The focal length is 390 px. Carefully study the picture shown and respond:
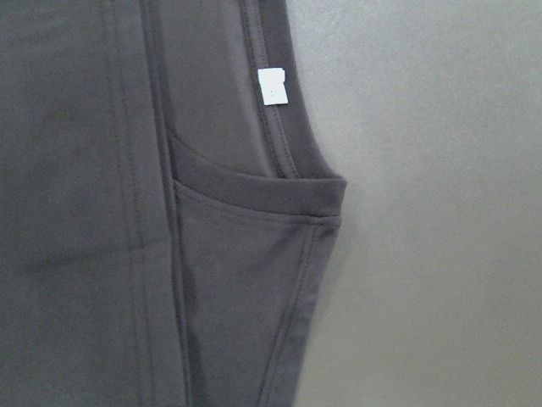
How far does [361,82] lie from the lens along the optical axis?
20.3cm

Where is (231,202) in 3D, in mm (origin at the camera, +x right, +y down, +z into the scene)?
(-20, 0, 193)

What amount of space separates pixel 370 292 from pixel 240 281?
0.062 m

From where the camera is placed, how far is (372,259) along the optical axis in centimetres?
19.0

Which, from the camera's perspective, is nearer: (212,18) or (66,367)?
(66,367)

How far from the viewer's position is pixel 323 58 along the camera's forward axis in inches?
8.03

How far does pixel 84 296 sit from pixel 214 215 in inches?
2.83

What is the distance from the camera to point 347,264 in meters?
0.190

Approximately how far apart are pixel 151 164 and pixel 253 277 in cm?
7.5

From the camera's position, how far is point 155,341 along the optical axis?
0.600ft

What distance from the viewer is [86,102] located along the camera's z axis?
198 mm

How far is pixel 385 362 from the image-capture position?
0.184 m

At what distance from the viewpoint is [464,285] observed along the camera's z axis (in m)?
0.190

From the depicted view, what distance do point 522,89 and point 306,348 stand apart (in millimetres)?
173

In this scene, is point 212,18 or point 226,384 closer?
point 226,384

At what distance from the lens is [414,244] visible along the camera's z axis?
192mm

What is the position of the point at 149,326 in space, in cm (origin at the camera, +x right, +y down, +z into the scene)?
(-5.7, 5.8, 18.4)

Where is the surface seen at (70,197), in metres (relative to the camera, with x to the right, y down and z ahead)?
(-0.099, -0.003, 0.192)

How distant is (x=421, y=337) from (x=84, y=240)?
6.62 inches

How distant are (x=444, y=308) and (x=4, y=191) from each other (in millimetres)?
221
